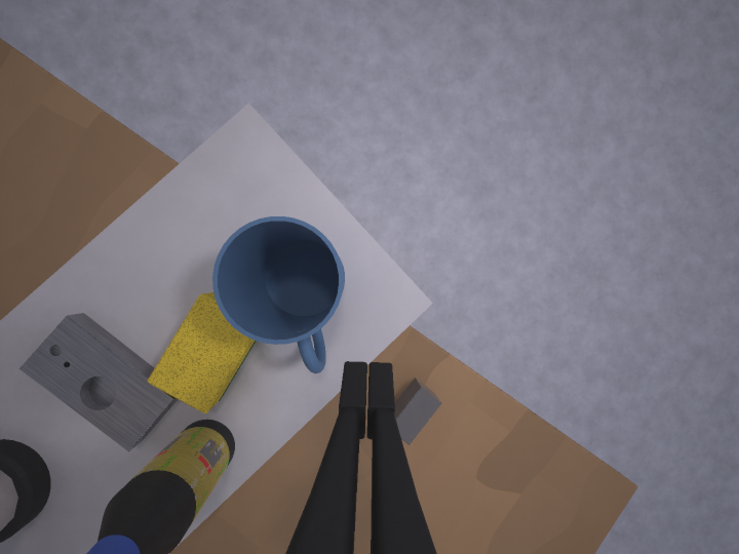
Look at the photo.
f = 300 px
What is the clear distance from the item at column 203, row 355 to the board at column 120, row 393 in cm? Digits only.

0.4

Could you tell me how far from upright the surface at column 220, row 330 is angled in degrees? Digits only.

90

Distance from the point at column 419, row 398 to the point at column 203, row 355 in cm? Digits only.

20.5

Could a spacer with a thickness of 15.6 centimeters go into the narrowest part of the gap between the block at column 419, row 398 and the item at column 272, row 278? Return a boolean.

false

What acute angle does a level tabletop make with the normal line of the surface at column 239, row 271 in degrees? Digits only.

0

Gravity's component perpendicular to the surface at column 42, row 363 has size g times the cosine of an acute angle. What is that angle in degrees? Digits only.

0

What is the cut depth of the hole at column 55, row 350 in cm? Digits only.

0.3

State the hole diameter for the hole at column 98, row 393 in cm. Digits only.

3.2

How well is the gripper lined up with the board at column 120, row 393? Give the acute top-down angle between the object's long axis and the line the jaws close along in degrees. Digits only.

38

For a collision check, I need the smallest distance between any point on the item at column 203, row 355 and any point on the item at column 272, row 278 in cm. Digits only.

1.6

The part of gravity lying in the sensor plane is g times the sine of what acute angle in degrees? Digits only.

4

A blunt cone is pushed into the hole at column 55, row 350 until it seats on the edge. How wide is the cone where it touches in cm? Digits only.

1.0

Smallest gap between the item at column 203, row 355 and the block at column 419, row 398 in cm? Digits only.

15.5

